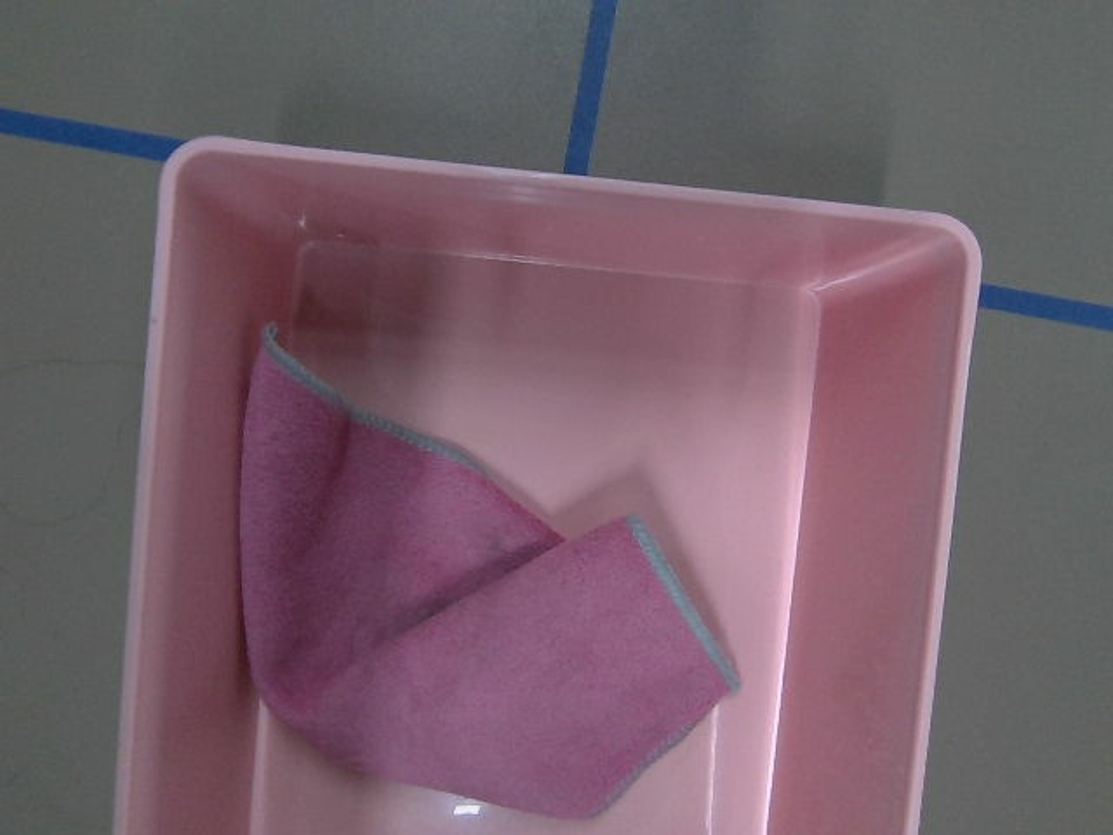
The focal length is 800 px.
How wide should I open the fingers to get around the pink cloth @ (468,661), in centimetres? Number only.
12.1
How long is the pink cloth @ (468,661) at its longest point, in centimetres? Number only.
19.9
Tell me the distance between the camera and the pink cloth @ (468,661). I need it in centimetres. Number only.
31.2
What's the z-distance of the pink bin @ (557,190) from the camera, in centimetres? Number only.
24.0
